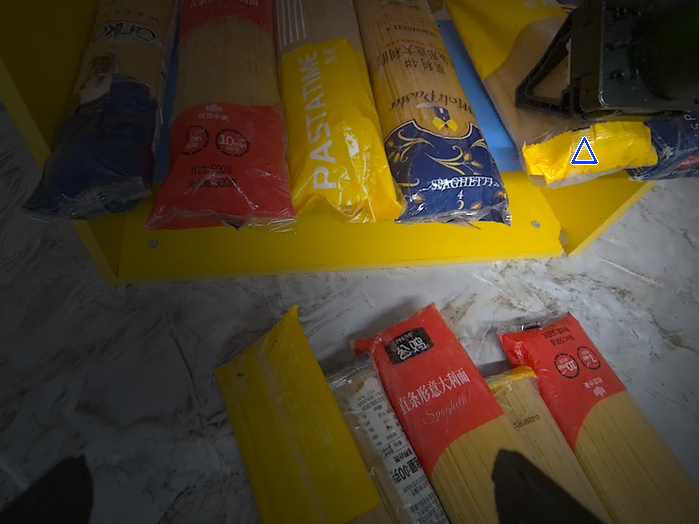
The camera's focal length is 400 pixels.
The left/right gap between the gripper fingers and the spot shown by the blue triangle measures 0.199 m right.
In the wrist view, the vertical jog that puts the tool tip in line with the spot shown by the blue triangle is 0.025 m up.
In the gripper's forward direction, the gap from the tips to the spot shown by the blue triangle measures 0.209 m.
